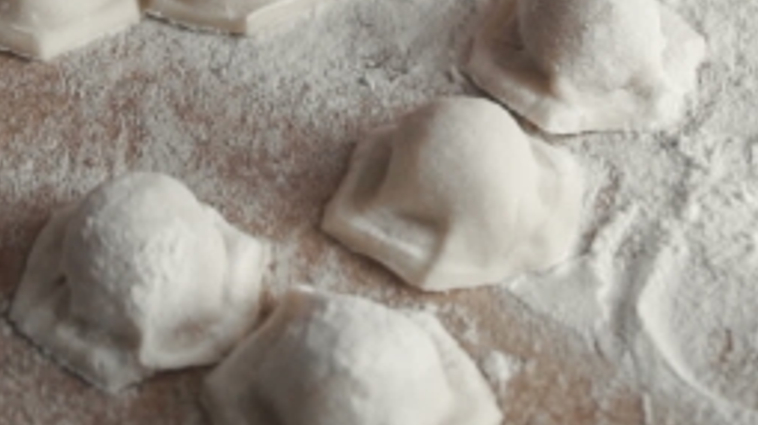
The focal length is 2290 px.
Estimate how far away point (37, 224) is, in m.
0.36
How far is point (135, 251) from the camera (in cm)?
34.0
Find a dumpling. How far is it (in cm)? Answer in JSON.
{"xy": [138, 283], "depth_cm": 33.7}
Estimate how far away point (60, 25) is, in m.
0.39
